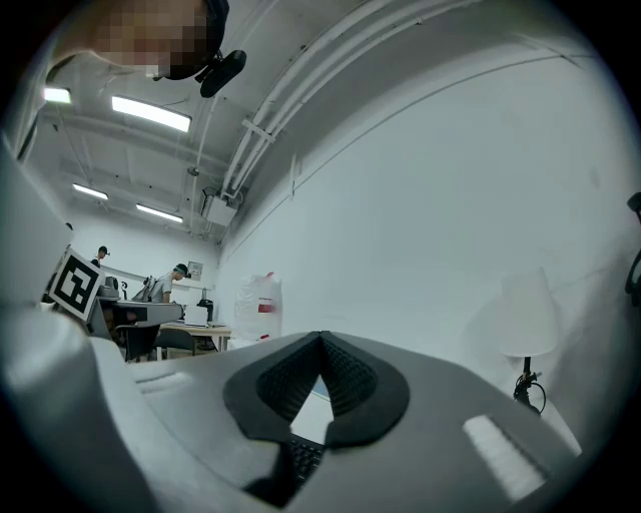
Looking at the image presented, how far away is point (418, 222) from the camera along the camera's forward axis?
52.1 cm

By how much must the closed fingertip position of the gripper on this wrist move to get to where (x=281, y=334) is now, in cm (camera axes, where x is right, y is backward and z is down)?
(-25.7, -88.9, 52.6)

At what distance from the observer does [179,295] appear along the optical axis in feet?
12.291

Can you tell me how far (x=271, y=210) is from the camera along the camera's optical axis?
1.737m

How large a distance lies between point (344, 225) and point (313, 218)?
0.299m

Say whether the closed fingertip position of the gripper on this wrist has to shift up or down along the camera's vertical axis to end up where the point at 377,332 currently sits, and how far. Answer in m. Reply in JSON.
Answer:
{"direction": "down", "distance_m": 0.256}

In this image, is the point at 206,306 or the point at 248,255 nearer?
the point at 248,255

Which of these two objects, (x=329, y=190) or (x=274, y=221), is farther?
(x=274, y=221)

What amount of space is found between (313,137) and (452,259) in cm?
181.1

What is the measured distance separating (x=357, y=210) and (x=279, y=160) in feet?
6.850

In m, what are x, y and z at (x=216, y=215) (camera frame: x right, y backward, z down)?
(-2.252, -2.929, -0.831)

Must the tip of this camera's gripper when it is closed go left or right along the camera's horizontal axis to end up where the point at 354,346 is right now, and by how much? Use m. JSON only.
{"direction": "right", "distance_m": 0.030}

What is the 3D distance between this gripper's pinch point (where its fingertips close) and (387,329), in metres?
0.533

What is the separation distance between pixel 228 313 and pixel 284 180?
2355 mm

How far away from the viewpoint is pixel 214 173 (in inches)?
97.29

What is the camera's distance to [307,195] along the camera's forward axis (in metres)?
1.191

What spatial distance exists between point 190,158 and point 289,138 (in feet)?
6.628

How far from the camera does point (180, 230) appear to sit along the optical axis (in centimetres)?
398.5

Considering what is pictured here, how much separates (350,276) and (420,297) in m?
0.323

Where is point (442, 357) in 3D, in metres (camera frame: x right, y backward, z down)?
(0.389, -0.341, 0.327)

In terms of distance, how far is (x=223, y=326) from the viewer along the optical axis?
80.57 inches

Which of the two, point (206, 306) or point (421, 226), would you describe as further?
point (206, 306)

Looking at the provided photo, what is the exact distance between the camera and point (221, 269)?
3887mm

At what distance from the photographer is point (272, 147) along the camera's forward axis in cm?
211.8

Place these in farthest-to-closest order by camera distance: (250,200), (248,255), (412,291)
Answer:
1. (250,200)
2. (248,255)
3. (412,291)

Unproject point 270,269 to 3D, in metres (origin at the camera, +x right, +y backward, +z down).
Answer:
(-0.447, -1.371, 0.145)

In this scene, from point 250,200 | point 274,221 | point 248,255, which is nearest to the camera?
point 274,221
